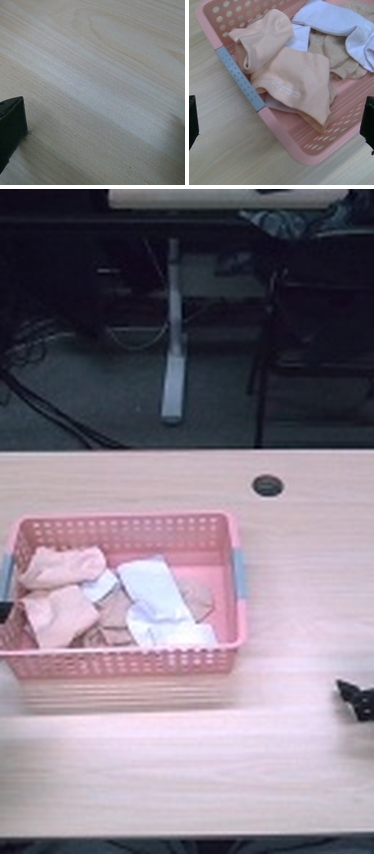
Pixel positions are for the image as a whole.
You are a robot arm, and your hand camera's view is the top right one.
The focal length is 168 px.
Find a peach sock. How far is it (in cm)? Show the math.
Position in the image: (297, 81)
Endpoints: (285, 105), (319, 53)
Apparent span = √((319 - 285)² + (105 - 53)²) = 62 px
True span ≈ 8.2 cm
Distance from the camera = focal length × true span / apparent span = 168 × 8.2 / 62 = 22.2 cm
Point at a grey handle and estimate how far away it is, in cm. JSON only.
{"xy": [240, 79], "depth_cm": 16.4}
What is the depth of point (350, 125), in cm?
16.4
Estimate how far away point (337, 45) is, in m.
0.243
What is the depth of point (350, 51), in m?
0.234
